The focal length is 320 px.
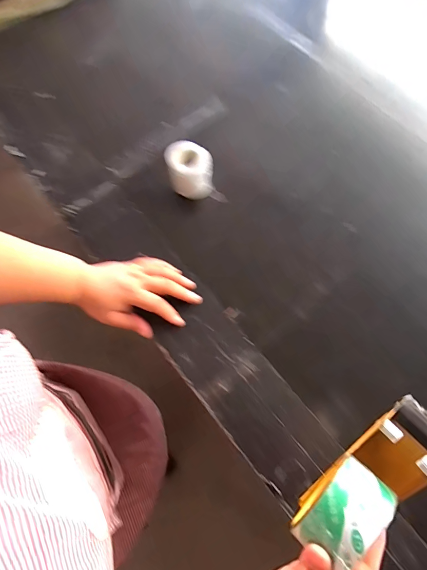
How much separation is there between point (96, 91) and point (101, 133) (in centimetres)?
21.6

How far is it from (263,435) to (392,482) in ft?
0.526

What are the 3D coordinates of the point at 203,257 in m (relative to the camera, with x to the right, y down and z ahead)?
(-0.017, -0.047, 0.545)

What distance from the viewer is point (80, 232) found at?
53.2 cm

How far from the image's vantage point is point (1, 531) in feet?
0.653

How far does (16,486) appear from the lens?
0.227 metres

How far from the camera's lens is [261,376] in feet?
1.454

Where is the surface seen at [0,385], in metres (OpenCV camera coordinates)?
(-0.162, 0.077, 0.244)

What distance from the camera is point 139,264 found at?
1.550 ft

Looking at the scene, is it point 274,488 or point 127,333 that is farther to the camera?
point 127,333

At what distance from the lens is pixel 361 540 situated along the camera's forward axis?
244mm

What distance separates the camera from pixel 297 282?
502mm

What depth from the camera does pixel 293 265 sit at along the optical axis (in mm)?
515

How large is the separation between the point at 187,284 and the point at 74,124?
91.5 cm

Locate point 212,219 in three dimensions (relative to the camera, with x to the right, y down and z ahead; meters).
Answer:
(-0.001, -0.112, 0.547)

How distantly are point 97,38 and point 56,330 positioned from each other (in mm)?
880

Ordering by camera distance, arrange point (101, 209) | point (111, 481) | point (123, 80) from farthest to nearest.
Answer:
point (123, 80)
point (101, 209)
point (111, 481)

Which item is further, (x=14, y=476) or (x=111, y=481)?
(x=111, y=481)

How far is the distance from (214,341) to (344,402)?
0.191 m

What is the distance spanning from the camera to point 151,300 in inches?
17.74

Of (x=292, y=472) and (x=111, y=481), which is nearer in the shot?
(x=292, y=472)

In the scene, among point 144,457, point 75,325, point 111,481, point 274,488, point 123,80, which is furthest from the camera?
point 75,325

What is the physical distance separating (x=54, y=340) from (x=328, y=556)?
3.591ft
